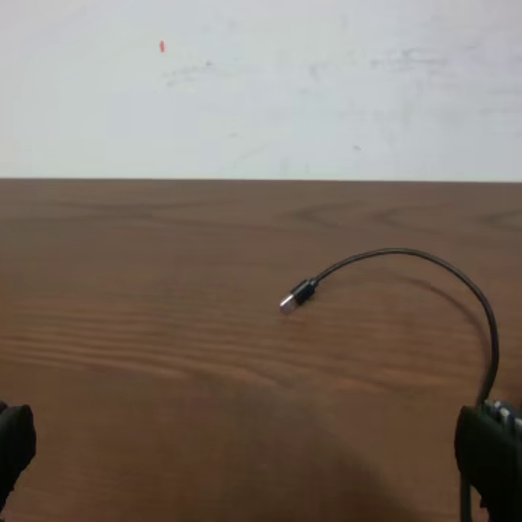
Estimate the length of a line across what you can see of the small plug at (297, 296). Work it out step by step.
True span: about 3.7 cm
Edge pixels: (282, 312), (314, 281)
Apparent span = sqrt((314 - 282)^2 + (312 - 281)^2) = 45 px
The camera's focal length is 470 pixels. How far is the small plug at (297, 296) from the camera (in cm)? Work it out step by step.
Depth = focal length * true span / apparent span = 470 * 3.7 / 45 = 38.6 cm
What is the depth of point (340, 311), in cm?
38.2
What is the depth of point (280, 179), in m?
0.616
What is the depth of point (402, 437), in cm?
28.0
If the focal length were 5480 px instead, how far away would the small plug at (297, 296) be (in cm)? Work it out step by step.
Depth = focal length * true span / apparent span = 5480 * 3.7 / 45 = 450.6 cm
